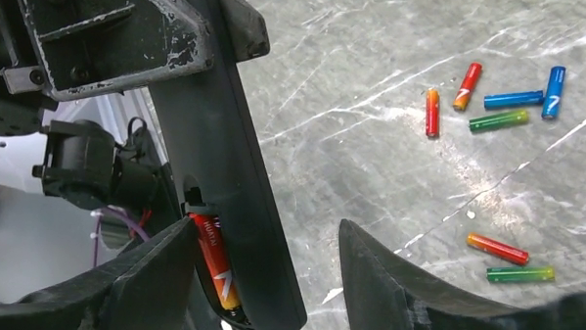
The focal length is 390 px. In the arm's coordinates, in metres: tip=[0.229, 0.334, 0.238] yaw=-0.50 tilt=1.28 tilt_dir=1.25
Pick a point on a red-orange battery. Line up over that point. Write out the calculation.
Red-orange battery: at (210, 239)
Going straight down, the gripper lands at: (266, 228)
Offset right in the image: about -0.018 m
Offset up in the image: about -0.005 m
Image right, in the arm's axes = (cos(yaw), sin(yaw)) = (cos(-0.50), sin(-0.50)) = (0.878, -0.479)
Image up, in the arm's axes = (-sin(yaw), cos(yaw)) = (0.479, 0.878)
Move = offset right * image right + offset up * image up = -0.018 * (0.878, -0.479) + (-0.005) * (0.479, 0.878) = (-0.018, 0.004) m
Target = tip + move = (0.229, 0.334) + (-0.018, 0.004) = (0.211, 0.338) m
Distance to move = sqrt((-0.018)^2 + 0.004^2) = 0.018 m
Lined up already (within 0.02 m)? 0.018 < 0.02, so yes
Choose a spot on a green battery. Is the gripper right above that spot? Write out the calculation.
Green battery: at (519, 117)
Going straight down, the gripper lands at: (266, 228)
Offset right in the image: about 0.106 m
Offset up in the image: about 0.124 m
Image right, in the arm's axes = (cos(yaw), sin(yaw)) = (cos(-0.50), sin(-0.50)) = (0.878, -0.479)
Image up, in the arm's axes = (-sin(yaw), cos(yaw)) = (0.479, 0.878)
Move = offset right * image right + offset up * image up = 0.106 * (0.878, -0.479) + 0.124 * (0.479, 0.878) = (0.152, 0.058) m
Target = tip + move = (0.229, 0.334) + (0.152, 0.058) = (0.381, 0.392) m
Distance to move = sqrt(0.152^2 + 0.058^2) = 0.163 m
Lined up (within 0.02 m)? 0.163 >= 0.02, so no
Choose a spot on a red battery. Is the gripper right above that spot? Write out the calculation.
Red battery: at (432, 99)
Going straight down, the gripper lands at: (266, 228)
Offset right in the image: about 0.042 m
Offset up in the image: about 0.159 m
Image right, in the arm's axes = (cos(yaw), sin(yaw)) = (cos(-0.50), sin(-0.50)) = (0.878, -0.479)
Image up, in the arm's axes = (-sin(yaw), cos(yaw)) = (0.479, 0.878)
Move = offset right * image right + offset up * image up = 0.042 * (0.878, -0.479) + 0.159 * (0.479, 0.878) = (0.113, 0.119) m
Target = tip + move = (0.229, 0.334) + (0.113, 0.119) = (0.342, 0.453) m
Distance to move = sqrt(0.113^2 + 0.119^2) = 0.164 m
Lined up (within 0.02 m)? 0.164 >= 0.02, so no
